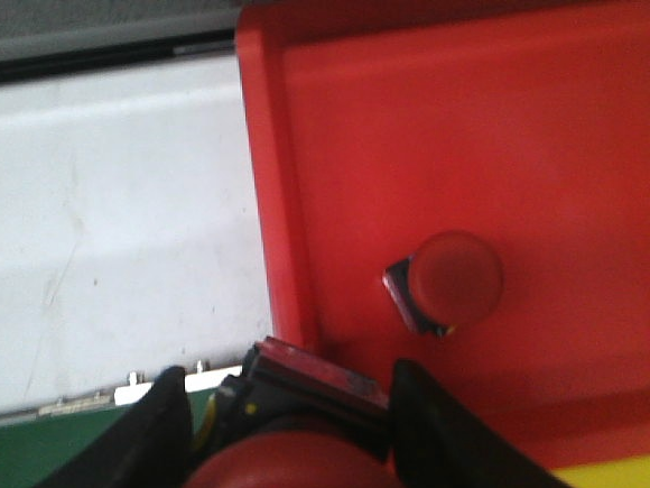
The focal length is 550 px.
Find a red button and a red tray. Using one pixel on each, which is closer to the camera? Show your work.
Red button: pixel (454, 272), depth ≈ 22.2 cm
Red tray: pixel (499, 128), depth ≈ 30.8 cm
Comparison: 22.2 < 30.8
Closer to the camera: red button
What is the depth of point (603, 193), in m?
0.302
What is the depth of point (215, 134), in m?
0.314
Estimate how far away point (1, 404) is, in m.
0.292
